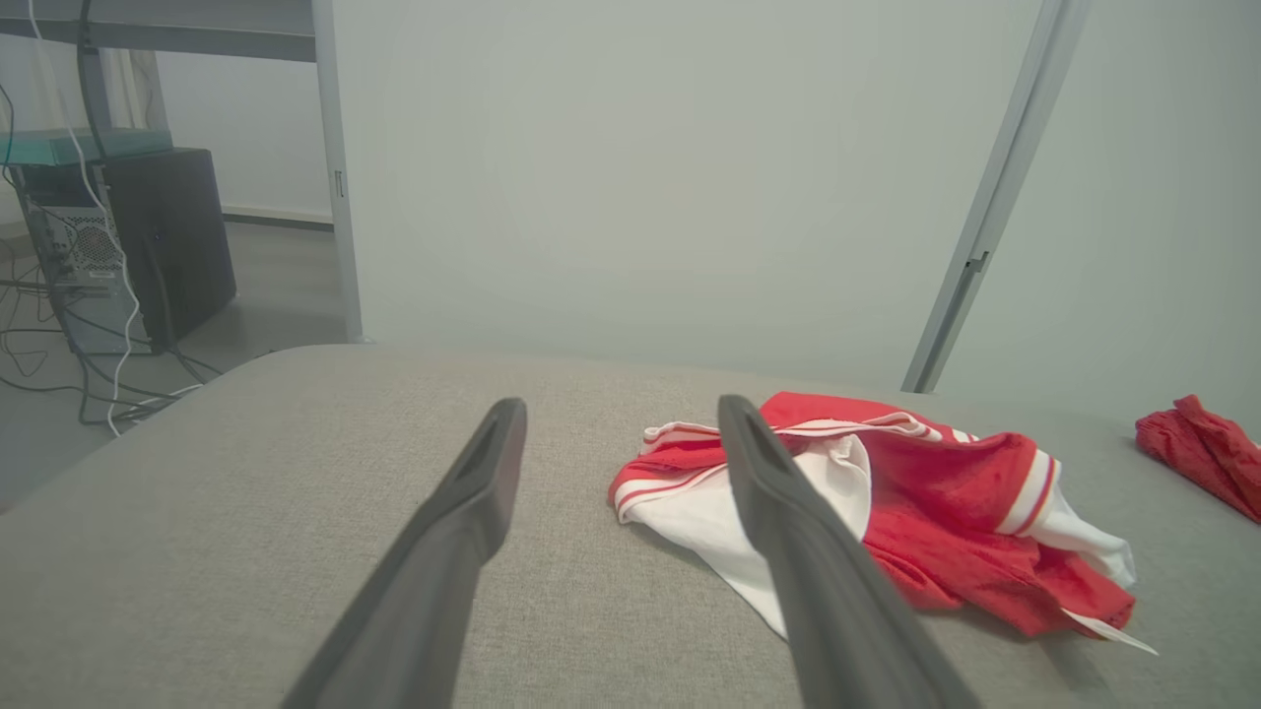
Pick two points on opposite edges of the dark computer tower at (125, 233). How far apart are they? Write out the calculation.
True size ~ 44.6 cm
Edge pixels: (111, 158), (149, 352)
Apparent size = sqrt((149 - 111)**2 + (352 - 158)**2) = 198 px
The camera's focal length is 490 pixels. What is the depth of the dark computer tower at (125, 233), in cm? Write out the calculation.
Distance from the camera = focal length * true size / apparent size = 490 * 44.6 / 198 = 110.4 cm
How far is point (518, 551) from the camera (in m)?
0.263
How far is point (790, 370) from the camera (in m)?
0.850
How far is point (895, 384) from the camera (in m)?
0.865
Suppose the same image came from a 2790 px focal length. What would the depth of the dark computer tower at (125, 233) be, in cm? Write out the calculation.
Distance from the camera = focal length * true size / apparent size = 2790 * 44.6 / 198 = 628.5 cm
